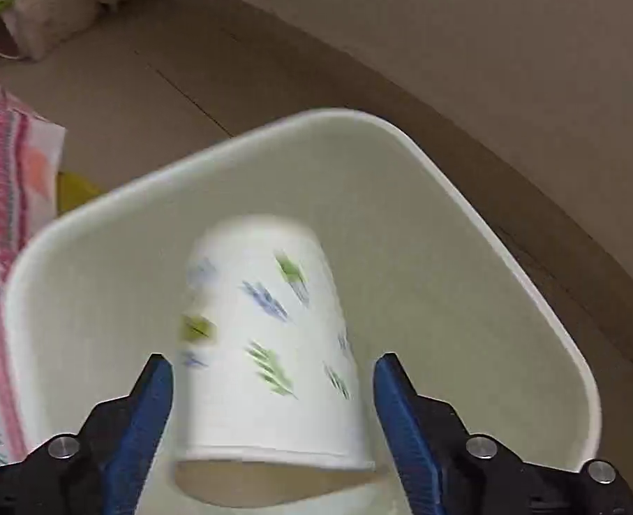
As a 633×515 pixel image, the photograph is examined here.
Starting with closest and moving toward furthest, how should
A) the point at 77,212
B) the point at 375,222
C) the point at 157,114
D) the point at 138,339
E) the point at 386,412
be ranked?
the point at 386,412, the point at 77,212, the point at 375,222, the point at 138,339, the point at 157,114

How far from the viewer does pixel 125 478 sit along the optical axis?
70 mm

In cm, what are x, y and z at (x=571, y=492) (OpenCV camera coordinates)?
(5.3, 4.7, 6.6)

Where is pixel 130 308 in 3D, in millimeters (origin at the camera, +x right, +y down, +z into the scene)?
(-117, 32, 253)

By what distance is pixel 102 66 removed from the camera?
2.333 feet

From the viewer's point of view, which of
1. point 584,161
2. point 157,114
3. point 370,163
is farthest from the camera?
point 157,114

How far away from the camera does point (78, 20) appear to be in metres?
0.759

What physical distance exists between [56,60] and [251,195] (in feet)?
2.719

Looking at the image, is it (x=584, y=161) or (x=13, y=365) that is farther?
(x=584, y=161)

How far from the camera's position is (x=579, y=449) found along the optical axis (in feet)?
0.447

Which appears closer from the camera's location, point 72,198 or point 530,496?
point 530,496

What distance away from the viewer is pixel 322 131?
0.747 ft

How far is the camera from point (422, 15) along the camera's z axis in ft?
1.363

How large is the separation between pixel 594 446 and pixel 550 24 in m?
0.346

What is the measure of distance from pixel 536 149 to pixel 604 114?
0.322ft

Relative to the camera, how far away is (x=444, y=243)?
20.8 centimetres

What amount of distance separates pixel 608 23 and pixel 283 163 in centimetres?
30.4

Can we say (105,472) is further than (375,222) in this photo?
No

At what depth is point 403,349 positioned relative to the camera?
0.986ft

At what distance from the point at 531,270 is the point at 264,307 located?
44.8 centimetres

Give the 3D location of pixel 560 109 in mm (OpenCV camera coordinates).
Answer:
(242, -143, 354)

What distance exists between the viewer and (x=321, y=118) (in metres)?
0.225

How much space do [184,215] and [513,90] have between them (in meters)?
0.353
